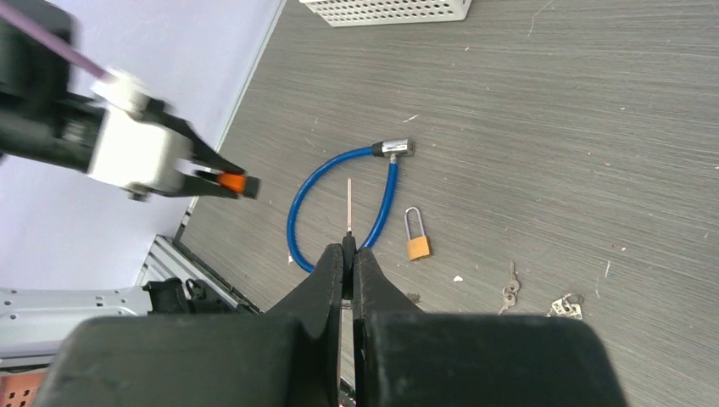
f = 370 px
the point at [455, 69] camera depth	52.0 centimetres
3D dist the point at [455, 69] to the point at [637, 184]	27.1 centimetres
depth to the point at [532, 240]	41.1 centimetres
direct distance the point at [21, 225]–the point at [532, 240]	83.9 centimetres
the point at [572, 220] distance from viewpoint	39.4 centimetres
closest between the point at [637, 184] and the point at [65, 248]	the point at [637, 184]
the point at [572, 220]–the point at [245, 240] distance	52.3 centimetres
